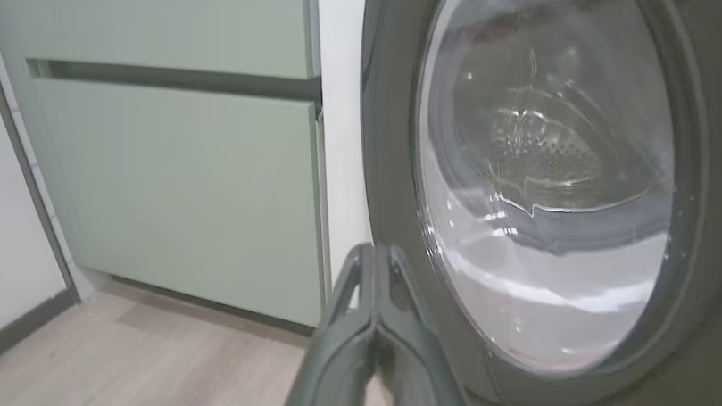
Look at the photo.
The point at [305, 139] is how far from the camera (millimeters)? Tell me briefly.

About 589mm from the camera.

Check which of the point at [174, 378] and the point at [269, 76] is farther from the camera. Answer in a sentence.

The point at [174, 378], it's more distant.

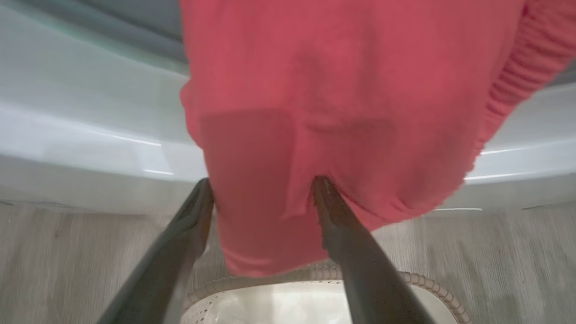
The point at [80, 81] is how far from the camera (millimeters)? Tell me briefly.

About 96mm from the camera.

Check which of the point at [30, 104] and the point at [494, 240] is farther from the camera. Answer in a sentence.

The point at [494, 240], it's more distant.

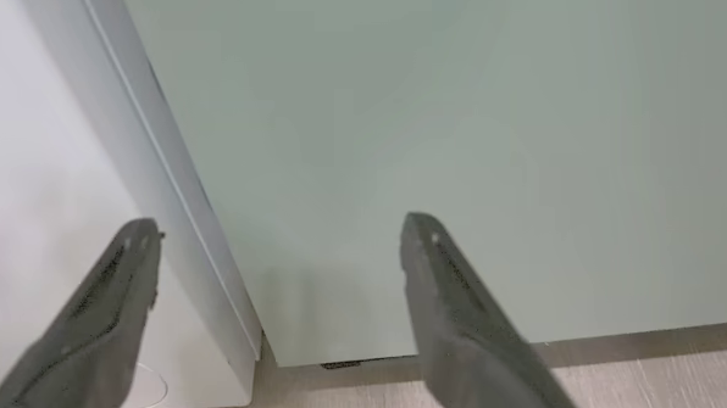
The point at [292, 281] is how far from the camera (millimeters)? Tell me briefly.

About 382mm from the camera.

Check which of the point at [176, 395] and the point at [619, 59] is farther from the camera. Answer in a sentence.

The point at [176, 395], it's more distant.

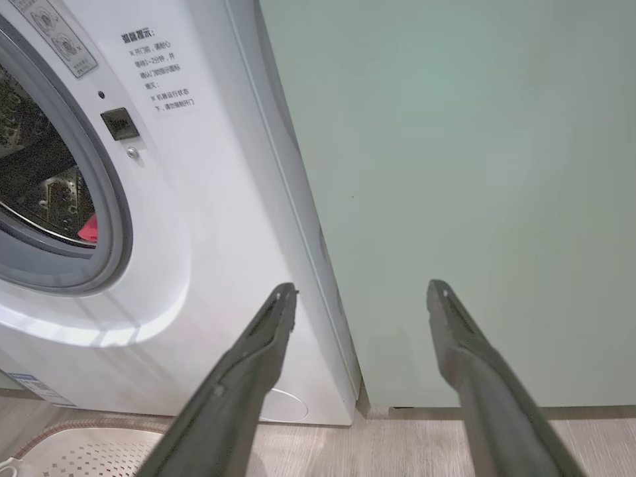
The point at [575, 230] is how far from the camera (millimeters)? Tell me briefly.

About 227mm from the camera.

Check which of the point at [513, 39] and the point at [94, 441] is farther from the camera. Answer in a sentence.

The point at [94, 441], it's more distant.

